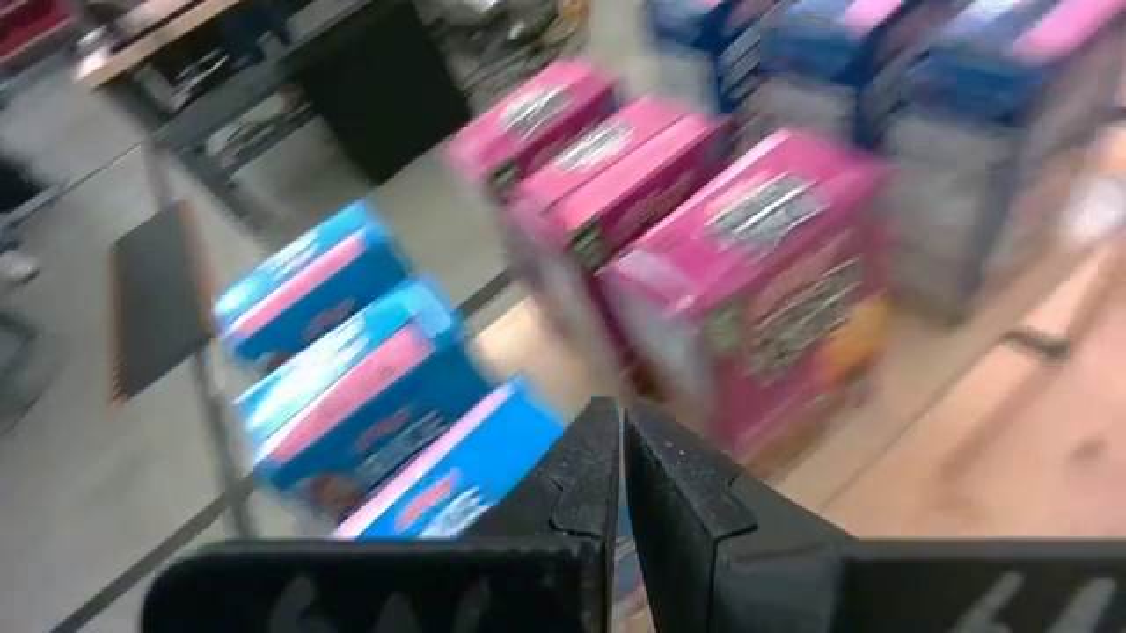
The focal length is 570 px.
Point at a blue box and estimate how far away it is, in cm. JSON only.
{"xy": [1007, 87], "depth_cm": 16.9}
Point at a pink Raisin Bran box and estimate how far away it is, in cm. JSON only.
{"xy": [745, 289], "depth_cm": 15.3}
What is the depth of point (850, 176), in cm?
15.8
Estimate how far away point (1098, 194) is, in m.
0.27
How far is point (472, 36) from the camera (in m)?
3.00
